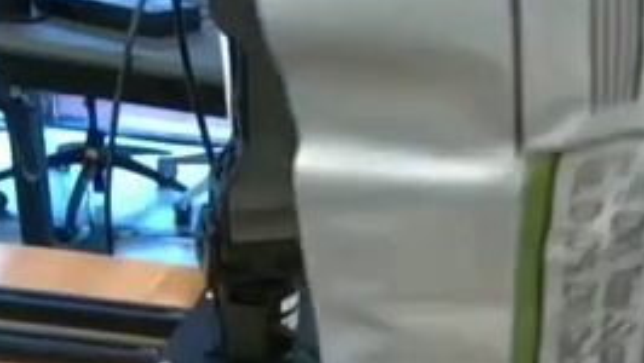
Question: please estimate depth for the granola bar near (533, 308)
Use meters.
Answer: 0.056

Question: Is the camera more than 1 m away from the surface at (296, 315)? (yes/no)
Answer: no

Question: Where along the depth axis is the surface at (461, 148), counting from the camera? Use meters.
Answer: 0.053

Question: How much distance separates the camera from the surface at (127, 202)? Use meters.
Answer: 3.071

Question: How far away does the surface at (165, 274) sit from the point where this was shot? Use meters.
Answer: 0.772

